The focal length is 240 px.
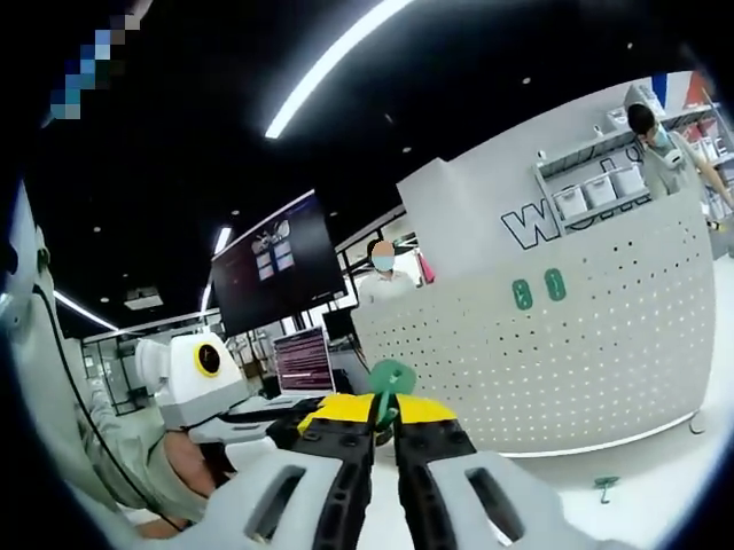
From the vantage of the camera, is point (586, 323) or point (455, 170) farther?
point (455, 170)

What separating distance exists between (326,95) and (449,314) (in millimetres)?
2216

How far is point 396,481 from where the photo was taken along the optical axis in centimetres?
37.0

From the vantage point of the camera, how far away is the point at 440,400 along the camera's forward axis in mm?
420

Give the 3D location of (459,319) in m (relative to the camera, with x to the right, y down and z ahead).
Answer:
(0.125, 0.060, 0.375)

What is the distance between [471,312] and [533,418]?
0.728ft

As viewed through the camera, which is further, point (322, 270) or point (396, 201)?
point (396, 201)

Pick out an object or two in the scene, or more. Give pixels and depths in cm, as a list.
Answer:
- green hook assembly (387,380): 11.9 cm

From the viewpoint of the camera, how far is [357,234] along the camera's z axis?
15.303ft

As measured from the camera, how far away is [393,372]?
121 mm

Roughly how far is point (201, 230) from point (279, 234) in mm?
2925

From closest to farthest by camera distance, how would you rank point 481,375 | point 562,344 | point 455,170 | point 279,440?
point 279,440
point 562,344
point 481,375
point 455,170

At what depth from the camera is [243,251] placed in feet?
2.578

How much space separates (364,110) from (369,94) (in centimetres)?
21.7

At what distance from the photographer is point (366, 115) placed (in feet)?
6.719

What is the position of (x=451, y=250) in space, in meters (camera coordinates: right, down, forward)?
(0.822, -0.370, 2.768)

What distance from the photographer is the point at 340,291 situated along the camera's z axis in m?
0.678

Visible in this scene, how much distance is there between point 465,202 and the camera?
2641mm
